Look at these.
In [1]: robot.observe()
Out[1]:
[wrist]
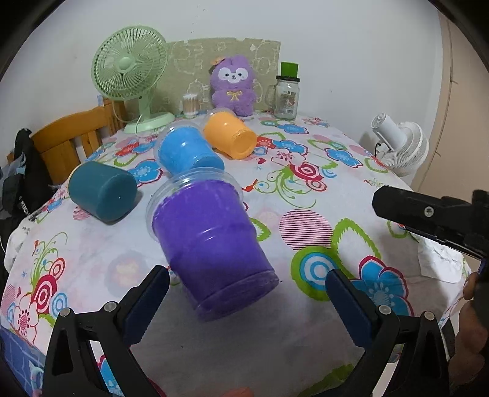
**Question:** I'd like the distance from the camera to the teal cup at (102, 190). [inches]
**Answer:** 5.9

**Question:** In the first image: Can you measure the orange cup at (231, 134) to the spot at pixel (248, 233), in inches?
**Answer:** 7.9

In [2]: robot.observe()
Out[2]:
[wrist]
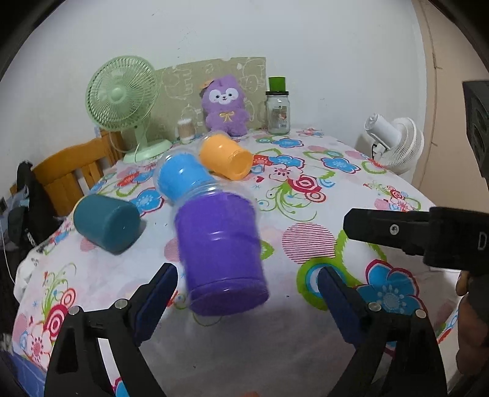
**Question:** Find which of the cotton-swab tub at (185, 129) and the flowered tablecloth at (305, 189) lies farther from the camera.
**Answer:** cotton-swab tub

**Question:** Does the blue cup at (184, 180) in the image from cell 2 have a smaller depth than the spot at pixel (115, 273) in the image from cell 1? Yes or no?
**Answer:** no

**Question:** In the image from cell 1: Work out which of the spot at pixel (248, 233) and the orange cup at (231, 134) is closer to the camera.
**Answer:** spot at pixel (248, 233)

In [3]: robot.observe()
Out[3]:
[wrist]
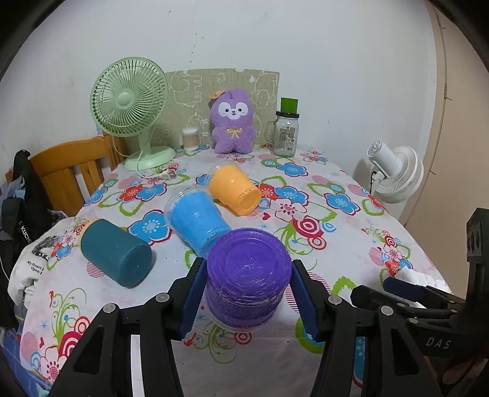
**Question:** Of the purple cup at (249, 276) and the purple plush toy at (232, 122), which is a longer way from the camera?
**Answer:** purple plush toy

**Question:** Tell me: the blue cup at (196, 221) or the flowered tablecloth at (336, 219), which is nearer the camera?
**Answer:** blue cup

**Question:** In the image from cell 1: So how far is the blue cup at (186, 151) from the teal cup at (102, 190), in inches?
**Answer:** 4.1

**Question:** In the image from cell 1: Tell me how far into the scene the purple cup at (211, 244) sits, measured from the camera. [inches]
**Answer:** 3.8

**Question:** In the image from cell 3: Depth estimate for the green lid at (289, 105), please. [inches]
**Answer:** 18.7

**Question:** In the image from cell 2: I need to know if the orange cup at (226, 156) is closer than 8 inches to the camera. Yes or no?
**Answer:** no

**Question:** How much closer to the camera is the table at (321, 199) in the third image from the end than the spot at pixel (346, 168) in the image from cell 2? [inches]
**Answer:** 3.9

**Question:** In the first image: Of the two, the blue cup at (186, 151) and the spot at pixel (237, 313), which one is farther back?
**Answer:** blue cup at (186, 151)

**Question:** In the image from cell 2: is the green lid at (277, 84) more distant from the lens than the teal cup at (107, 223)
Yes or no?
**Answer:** yes

